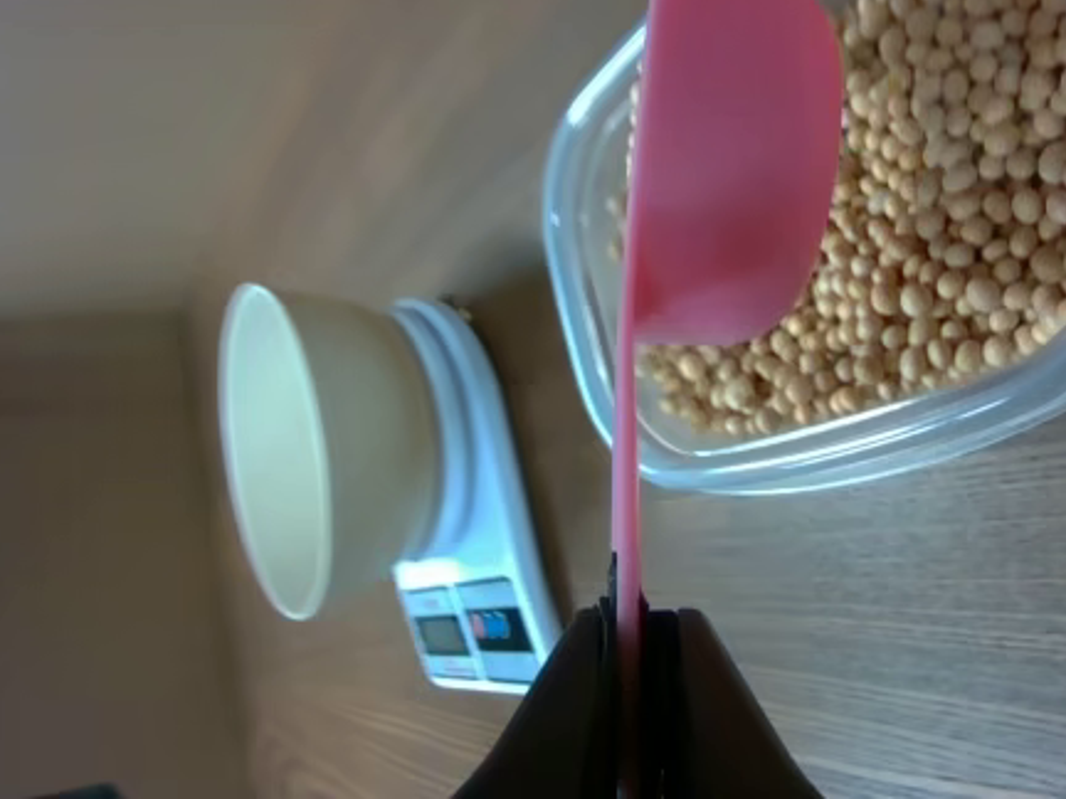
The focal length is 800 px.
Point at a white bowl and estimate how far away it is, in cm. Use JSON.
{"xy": [324, 400], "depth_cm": 33.7}
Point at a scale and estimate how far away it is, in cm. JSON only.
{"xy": [472, 585], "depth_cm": 41.6}
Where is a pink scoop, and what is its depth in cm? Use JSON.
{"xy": [741, 72], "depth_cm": 11.1}
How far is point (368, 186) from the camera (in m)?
0.530
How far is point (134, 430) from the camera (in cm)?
103.7
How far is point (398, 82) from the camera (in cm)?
47.8
